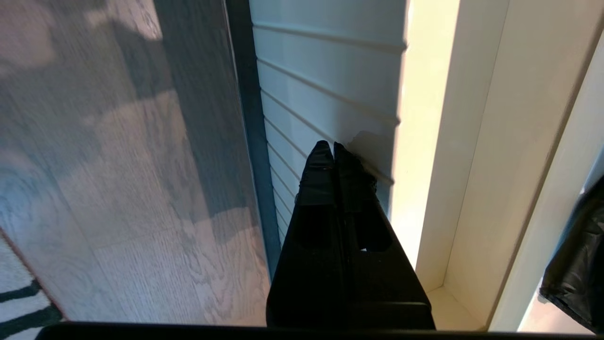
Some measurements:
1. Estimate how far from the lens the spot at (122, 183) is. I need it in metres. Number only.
0.465
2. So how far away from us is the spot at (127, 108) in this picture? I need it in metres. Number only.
0.424
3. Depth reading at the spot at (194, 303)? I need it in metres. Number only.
0.625
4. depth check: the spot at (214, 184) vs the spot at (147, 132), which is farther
spot at (214, 184)
